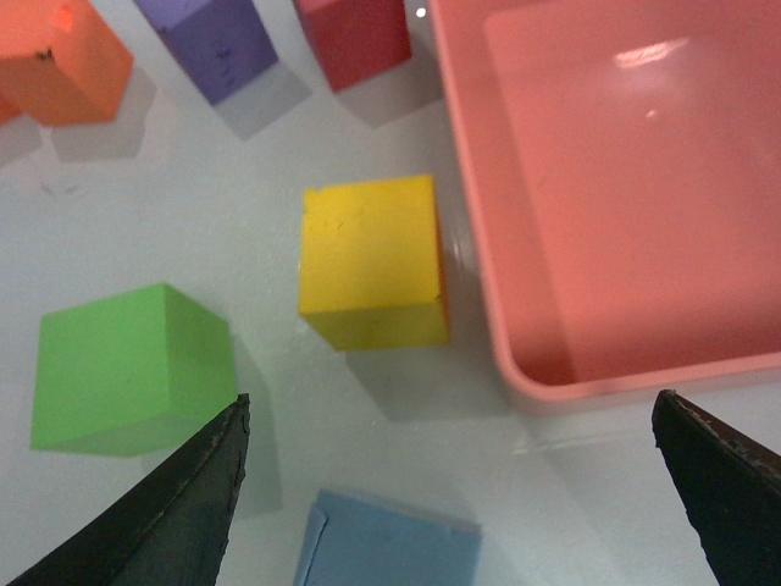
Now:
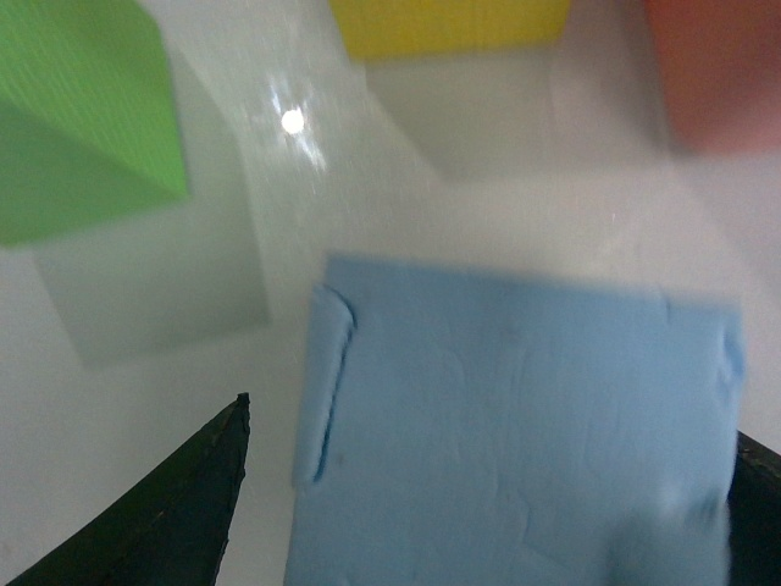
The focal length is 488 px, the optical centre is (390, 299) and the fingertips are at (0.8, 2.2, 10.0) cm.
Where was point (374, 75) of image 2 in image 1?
[350, 357]
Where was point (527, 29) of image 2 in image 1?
[432, 338]
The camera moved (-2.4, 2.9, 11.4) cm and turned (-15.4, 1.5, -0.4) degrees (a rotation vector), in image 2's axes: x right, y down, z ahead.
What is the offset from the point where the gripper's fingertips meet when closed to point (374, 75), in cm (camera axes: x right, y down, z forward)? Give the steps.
In image 1: (350, 357)
Lens distortion: small
With the camera's turn undone = (350, 357) rotated by (15.4, -1.5, 0.4) degrees = (337, 225)
Disparity in y = 225 − 75 = 150 px
Pixels from centre = 225 − 299 = -74 px
Depth = (focal length × move down − pixels from centre × move ahead) ÷ disparity = (488 × 2.9 − (-74) × 11.4) ÷ 150 = (1415.2 − (-843.6)) ÷ 150 = 2258.8 ÷ 150 = 15.1 cm
Right of the camera = (x − centre x) × depth ÷ focal length = (374 − 390) × 15.1 ÷ 488 = -0.5 cm
Down from the camera = (y − centre y) × depth ÷ focal length = (75 − 299) × 15.1 ÷ 488 = -6.9 cm
From the fingertips = (right, down, depth) − fingertips = (-0.5, -6.9, 15.1) − (0.8, 2.2, 10.0) = (-1.3, -9.1, 5.1) cm
Between the fingers? no
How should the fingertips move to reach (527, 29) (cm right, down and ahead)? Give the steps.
In image 1: (432, 338)
Lens distortion: small
With the camera's turn undone = (432, 338) rotated by (15.4, -1.5, 0.4) degrees = (420, 206)
Disparity in y = 206 − 29 = 177 px
Pixels from centre = 206 − 299 = -93 px
Depth = (focal length × move down − pixels from centre × move ahead) ÷ disparity = (488 × 2.9 − (-93) × 11.4) ÷ 177 = (1415.2 − (-1060.2)) ÷ 177 = 2475.4 ÷ 177 = 14.0 cm
Right of the camera = (x − centre x) × depth ÷ focal length = (527 − 390) × 14.0 ÷ 488 = 3.9 cm
Down from the camera = (y − centre y) × depth ÷ focal length = (29 − 299) × 14.0 ÷ 488 = -7.7 cm
From the fingertips = (right, down, depth) − fingertips = (3.9, -7.7, 14.0) − (0.8, 2.2, 10.0) = (3.1, -9.9, 4.0) cm
Between the fingers? no
